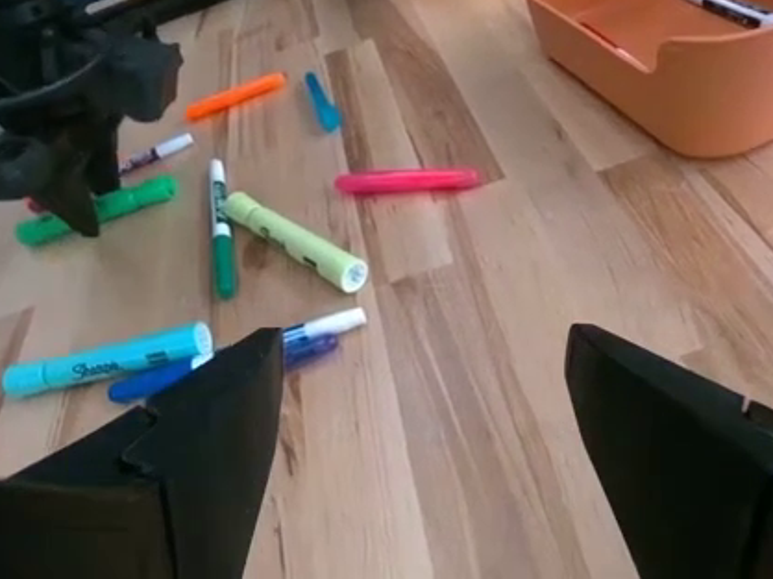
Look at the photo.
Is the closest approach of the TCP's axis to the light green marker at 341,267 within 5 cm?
No
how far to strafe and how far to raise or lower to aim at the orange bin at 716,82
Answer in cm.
13.8 cm to the right; 3.1 cm up
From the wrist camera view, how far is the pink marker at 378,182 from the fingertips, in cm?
Approx. 25.9 cm
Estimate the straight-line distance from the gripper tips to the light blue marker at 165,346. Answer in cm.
Approx. 23.6 cm
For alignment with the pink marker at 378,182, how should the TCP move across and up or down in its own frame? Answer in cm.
1.0 cm to the left; 3.5 cm down
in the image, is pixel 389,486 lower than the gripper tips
Yes
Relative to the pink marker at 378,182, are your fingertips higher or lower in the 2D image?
Lower
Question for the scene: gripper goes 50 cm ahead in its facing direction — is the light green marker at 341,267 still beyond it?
No
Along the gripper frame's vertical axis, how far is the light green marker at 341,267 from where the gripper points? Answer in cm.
6.4 cm down
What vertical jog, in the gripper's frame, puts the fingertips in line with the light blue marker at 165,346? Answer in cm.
10.2 cm down
